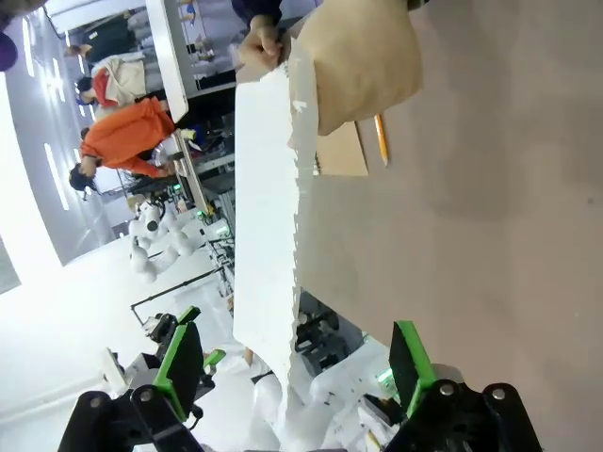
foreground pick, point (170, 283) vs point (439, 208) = point (439, 208)
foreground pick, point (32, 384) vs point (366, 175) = point (366, 175)
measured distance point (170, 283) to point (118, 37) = 9.5 feet
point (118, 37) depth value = 10.2 feet
